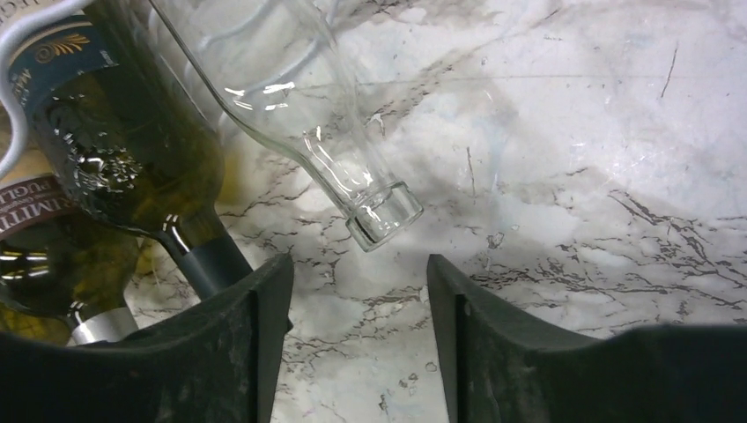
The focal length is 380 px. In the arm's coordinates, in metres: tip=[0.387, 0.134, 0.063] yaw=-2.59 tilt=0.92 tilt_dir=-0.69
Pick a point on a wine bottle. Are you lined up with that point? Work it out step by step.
Wine bottle: at (69, 259)
Where the gripper would land if it went straight down: (402, 249)
Offset right in the picture ≈ -0.170 m
Offset up in the picture ≈ -0.006 m
Picture right, in the arm's axes = (cos(yaw), sin(yaw)) = (cos(-2.59), sin(-2.59)) = (-0.852, -0.524)
Picture up, in the arm's axes = (-sin(yaw), cos(yaw)) = (0.524, -0.852)
Move = offset right × picture right + offset up × picture up = -0.170 × (-0.852, -0.524) + (-0.006) × (0.524, -0.852) = (0.142, 0.094) m
New position = tip + move = (0.387, 0.134) + (0.142, 0.094) = (0.529, 0.228) m
Distance to move = √(0.142² + 0.094²) = 0.170 m
Lined up (within 0.02 m)? 0.170 ≥ 0.02, so no
